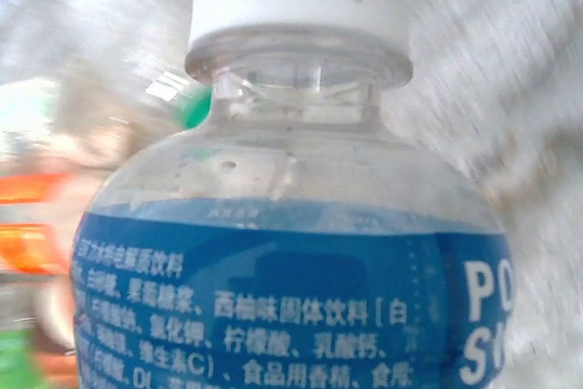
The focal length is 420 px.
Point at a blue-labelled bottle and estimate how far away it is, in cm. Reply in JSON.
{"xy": [293, 280], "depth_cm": 5.0}
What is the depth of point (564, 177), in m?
0.170
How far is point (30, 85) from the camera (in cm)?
23.6
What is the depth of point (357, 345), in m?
0.050
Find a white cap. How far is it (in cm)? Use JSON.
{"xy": [371, 12], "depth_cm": 6.5}
